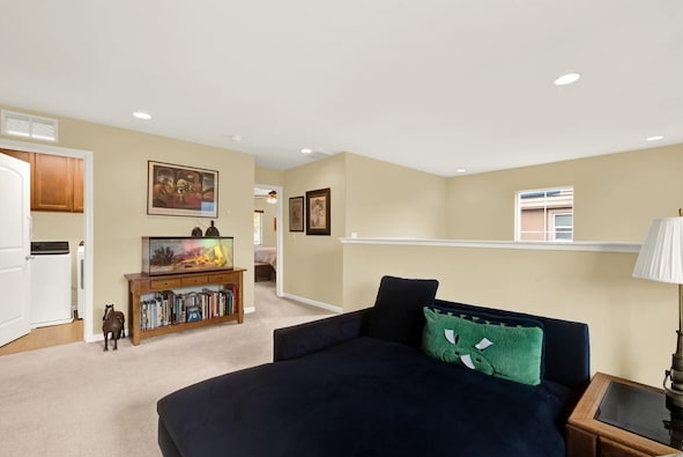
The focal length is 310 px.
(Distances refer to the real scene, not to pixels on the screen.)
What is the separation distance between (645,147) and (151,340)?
683 centimetres

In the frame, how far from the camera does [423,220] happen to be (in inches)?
239

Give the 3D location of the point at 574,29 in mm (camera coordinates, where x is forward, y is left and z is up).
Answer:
(1795, -1379, 1171)

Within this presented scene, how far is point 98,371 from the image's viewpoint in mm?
2768

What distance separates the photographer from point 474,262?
2.69 metres

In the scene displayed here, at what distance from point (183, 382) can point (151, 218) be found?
88.2 inches

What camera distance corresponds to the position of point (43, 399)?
2.31 metres

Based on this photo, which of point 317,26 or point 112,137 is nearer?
point 317,26

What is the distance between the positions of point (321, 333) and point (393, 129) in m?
2.56

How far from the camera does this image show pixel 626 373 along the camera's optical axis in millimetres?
1863

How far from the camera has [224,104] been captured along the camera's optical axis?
301cm

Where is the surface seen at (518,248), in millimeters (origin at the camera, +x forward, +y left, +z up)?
(2415, -1414, -157)

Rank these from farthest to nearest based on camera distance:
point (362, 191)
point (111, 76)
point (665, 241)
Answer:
point (362, 191), point (111, 76), point (665, 241)

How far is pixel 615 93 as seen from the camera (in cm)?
258

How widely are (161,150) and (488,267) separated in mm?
4016

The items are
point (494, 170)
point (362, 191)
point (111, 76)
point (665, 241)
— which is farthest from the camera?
point (494, 170)

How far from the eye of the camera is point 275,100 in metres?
2.90

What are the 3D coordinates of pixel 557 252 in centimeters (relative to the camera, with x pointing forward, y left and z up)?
(219, -158, -18)

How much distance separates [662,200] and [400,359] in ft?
15.8

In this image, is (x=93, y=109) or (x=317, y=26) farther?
(x=93, y=109)

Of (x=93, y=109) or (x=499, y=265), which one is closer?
(x=499, y=265)

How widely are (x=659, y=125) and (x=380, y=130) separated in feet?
10.1

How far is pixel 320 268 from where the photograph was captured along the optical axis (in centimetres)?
508
